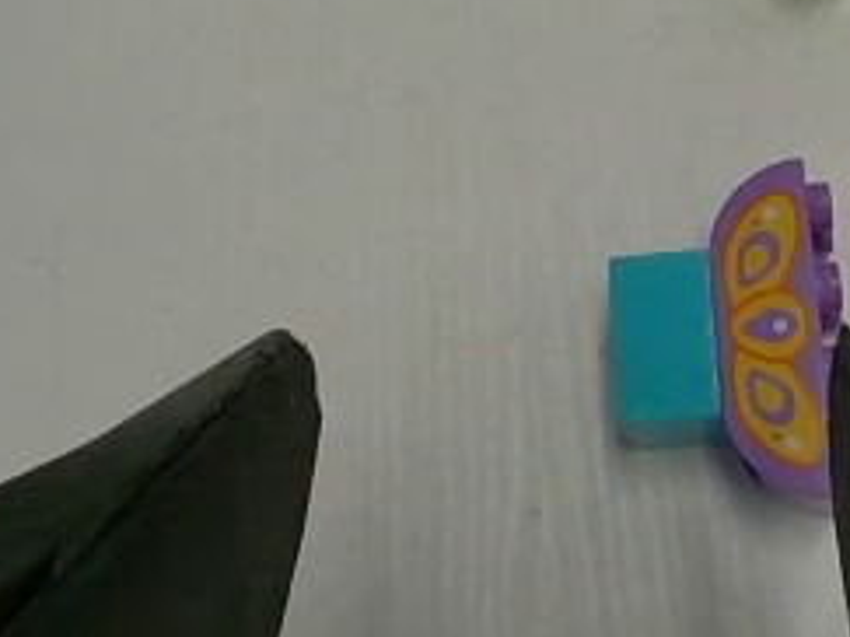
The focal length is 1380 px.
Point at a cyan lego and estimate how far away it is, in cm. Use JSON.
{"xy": [659, 348], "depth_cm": 25.1}
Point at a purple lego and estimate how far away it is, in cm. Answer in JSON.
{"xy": [774, 355], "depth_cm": 24.8}
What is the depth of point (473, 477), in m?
0.280
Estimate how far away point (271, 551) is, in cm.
13.1
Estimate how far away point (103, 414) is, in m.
0.297
